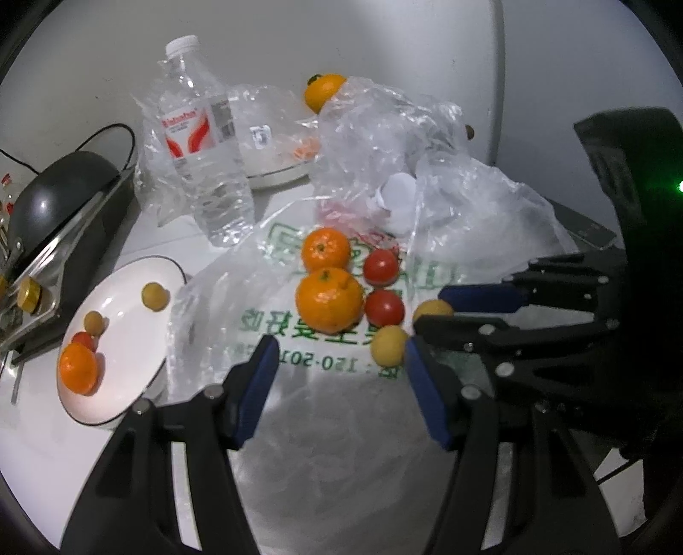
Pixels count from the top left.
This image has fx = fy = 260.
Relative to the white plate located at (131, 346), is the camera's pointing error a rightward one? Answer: Yes
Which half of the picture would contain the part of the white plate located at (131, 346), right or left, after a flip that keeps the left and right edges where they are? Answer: Left
